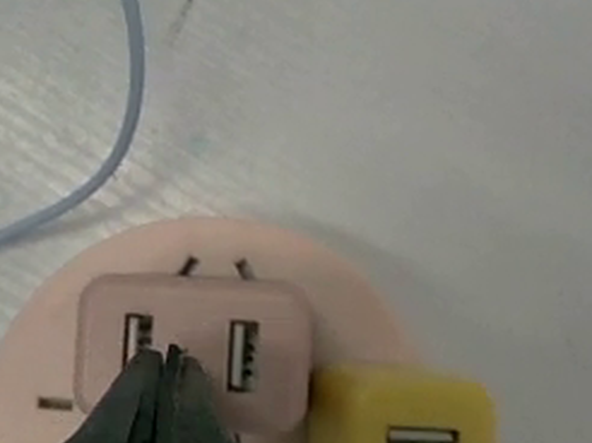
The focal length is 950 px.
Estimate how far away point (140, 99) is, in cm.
24.1
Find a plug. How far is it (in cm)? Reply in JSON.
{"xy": [244, 328], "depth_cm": 16.0}
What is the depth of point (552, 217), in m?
0.23
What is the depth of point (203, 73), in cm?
24.1
